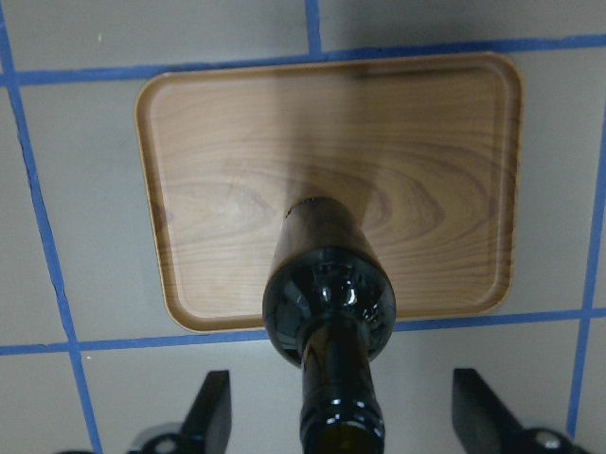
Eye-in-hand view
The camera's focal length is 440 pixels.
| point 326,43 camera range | 342 millimetres |
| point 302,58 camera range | 345 millimetres |
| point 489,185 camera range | 375 millimetres |
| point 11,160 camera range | 361 millimetres |
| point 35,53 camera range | 339 millimetres |
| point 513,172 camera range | 372 millimetres |
